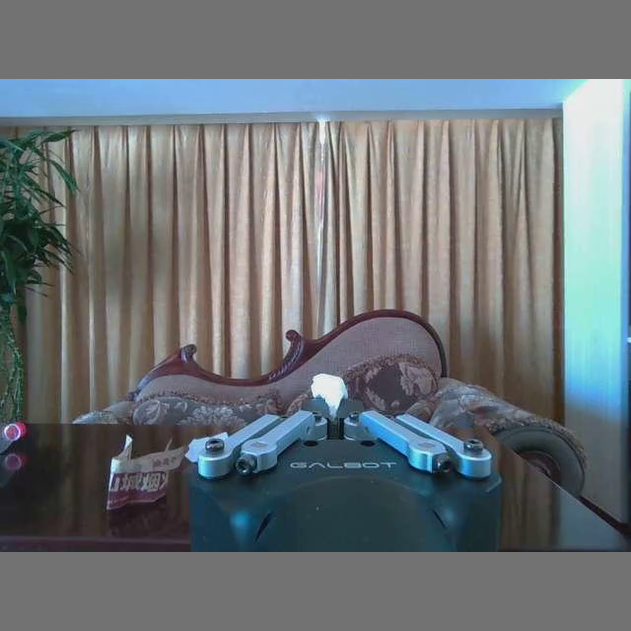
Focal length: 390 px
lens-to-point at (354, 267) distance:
2.63 metres.
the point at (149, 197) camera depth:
2.64 metres.
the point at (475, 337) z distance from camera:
2.61 metres.
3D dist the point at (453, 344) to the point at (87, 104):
2.71 metres.
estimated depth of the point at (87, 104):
2.23 metres.
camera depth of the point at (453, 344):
2.61 metres.
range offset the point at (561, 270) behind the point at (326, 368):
0.49 metres.
